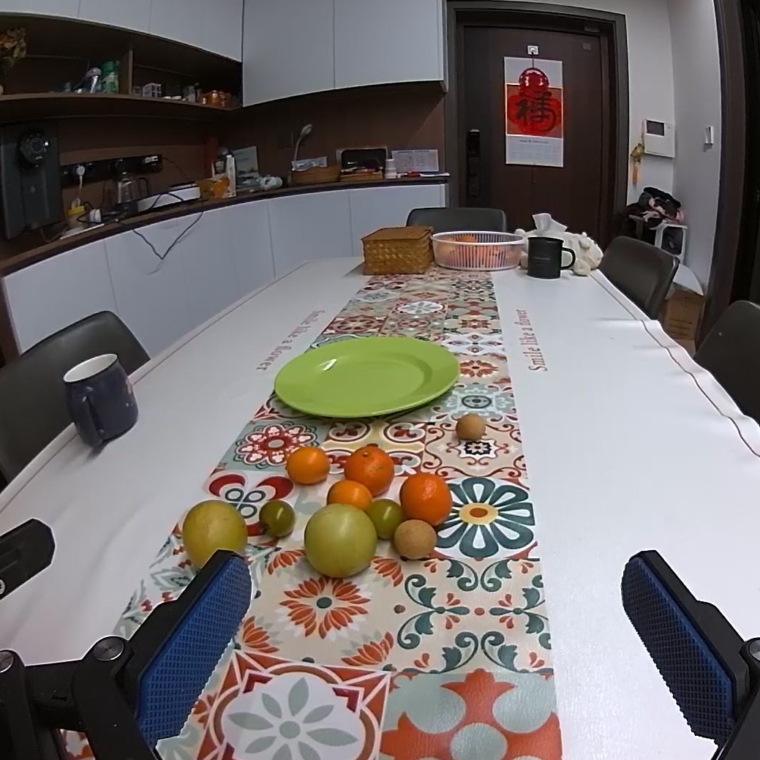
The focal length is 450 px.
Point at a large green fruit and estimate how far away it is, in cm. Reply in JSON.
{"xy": [339, 534], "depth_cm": 27.5}
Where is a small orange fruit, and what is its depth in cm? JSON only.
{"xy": [423, 494], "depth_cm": 31.5}
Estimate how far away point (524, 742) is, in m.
0.185
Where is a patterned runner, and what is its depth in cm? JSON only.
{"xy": [375, 715], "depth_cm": 20.1}
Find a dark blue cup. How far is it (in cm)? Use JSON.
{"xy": [102, 405], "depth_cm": 41.8}
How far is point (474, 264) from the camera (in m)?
1.108
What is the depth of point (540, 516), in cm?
33.9
